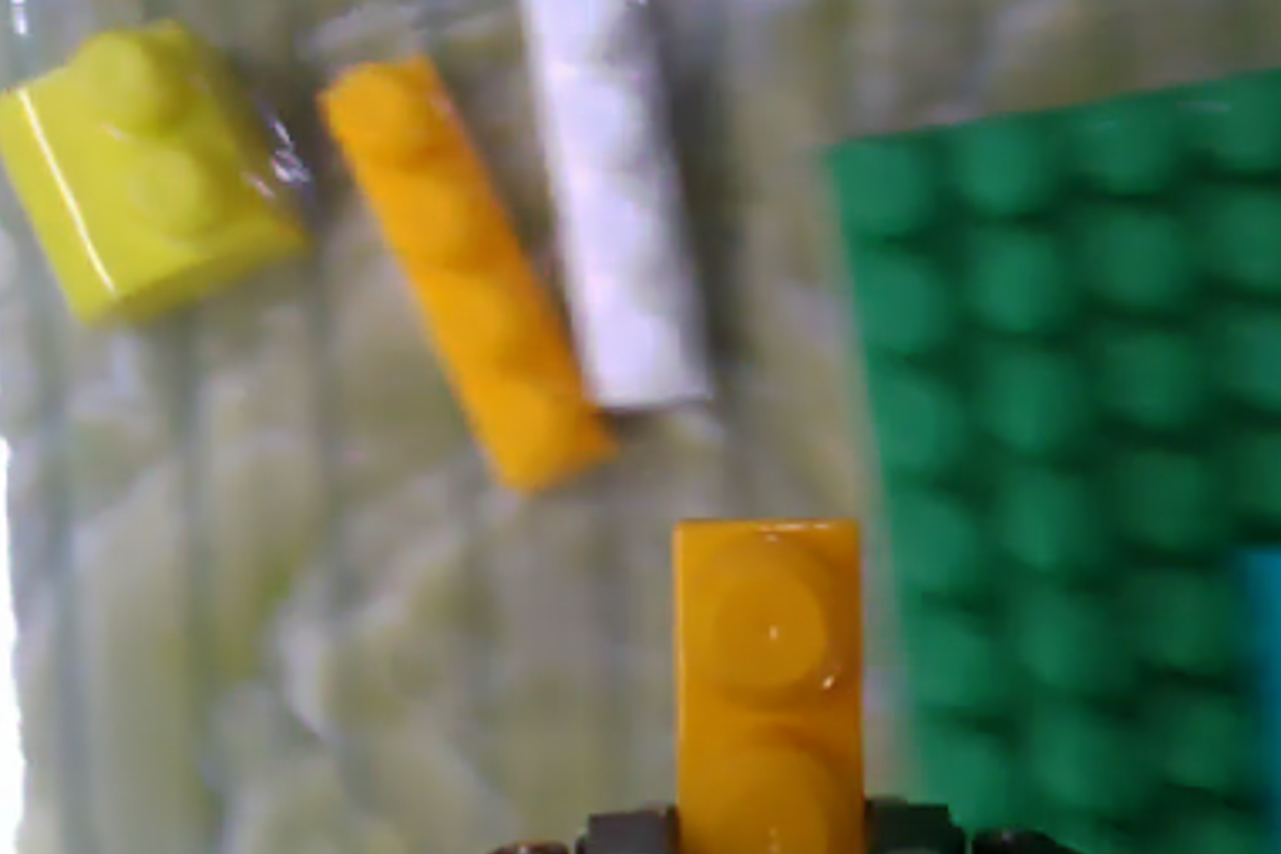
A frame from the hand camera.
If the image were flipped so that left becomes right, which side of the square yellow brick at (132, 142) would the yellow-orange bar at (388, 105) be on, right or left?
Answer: left
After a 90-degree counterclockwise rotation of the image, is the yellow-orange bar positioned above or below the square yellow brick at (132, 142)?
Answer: above
